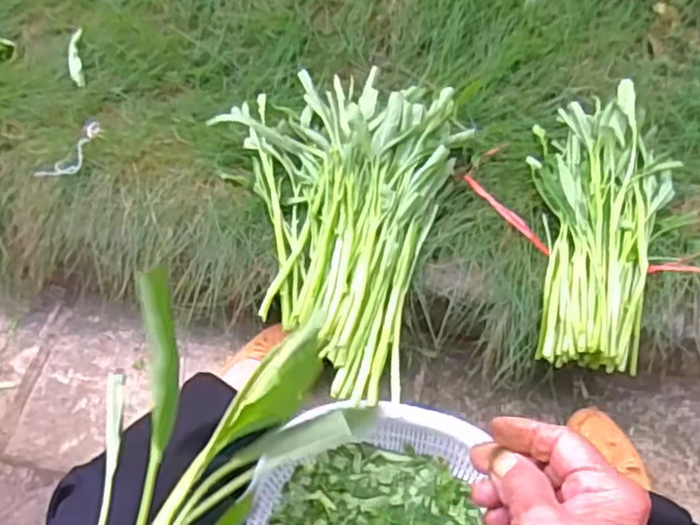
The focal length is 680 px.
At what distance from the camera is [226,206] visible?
0.807 metres

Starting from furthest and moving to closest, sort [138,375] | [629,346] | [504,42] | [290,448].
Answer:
1. [504,42]
2. [138,375]
3. [629,346]
4. [290,448]

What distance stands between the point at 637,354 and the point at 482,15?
58.4 centimetres

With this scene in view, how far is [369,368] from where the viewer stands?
75.5 cm

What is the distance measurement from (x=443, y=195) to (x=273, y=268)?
224 mm

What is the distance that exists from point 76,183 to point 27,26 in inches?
16.39

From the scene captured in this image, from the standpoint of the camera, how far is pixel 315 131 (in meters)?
0.928

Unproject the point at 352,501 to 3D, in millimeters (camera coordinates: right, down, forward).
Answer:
(3, 262, 751)

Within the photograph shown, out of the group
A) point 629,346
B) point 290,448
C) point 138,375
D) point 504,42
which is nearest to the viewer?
point 290,448

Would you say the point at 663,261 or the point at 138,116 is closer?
the point at 663,261

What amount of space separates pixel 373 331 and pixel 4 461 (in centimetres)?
47.2

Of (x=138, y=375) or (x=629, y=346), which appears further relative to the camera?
(x=138, y=375)

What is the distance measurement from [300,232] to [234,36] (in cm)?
40.1

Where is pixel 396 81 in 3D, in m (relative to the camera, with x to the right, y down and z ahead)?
(0.071, -0.276, 1.039)

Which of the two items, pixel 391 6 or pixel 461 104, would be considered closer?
pixel 461 104

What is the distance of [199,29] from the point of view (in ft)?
3.506

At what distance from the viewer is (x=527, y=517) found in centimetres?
32.3

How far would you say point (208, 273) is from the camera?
79.2 cm

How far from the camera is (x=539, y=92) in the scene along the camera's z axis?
3.207 feet

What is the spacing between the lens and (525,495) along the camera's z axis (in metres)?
0.337

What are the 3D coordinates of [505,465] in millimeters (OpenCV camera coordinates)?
(85, 110, 369)

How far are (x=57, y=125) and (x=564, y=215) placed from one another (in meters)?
0.657

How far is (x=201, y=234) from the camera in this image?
0.791 meters
